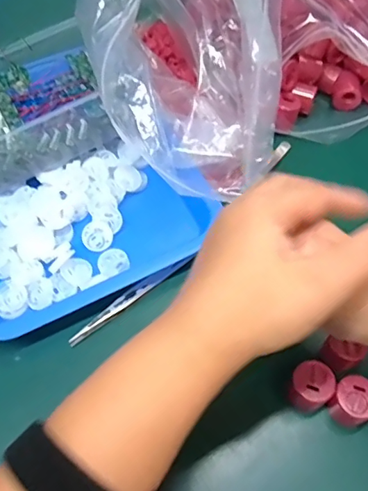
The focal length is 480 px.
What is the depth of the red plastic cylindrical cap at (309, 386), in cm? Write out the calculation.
Opposite edges: (312, 359), (312, 413)
True span ≈ 3.9 cm
Apparent span = 413 - 359 = 54 px
Distance = focal length × true span / apparent span = 480 × 3.9 / 54 = 34.7 cm
